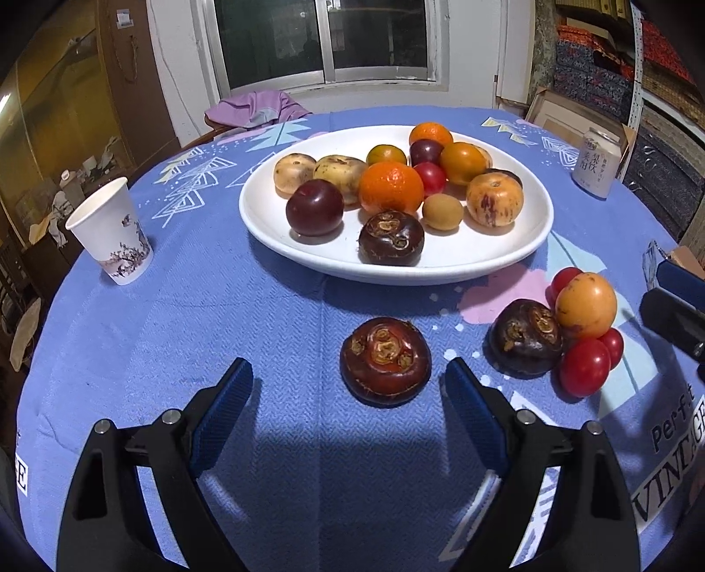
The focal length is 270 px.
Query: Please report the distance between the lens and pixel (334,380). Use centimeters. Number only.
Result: 12.8
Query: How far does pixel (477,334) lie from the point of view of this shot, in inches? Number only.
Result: 5.4
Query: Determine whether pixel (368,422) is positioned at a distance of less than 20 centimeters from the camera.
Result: yes
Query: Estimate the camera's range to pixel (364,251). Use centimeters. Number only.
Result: 15.4
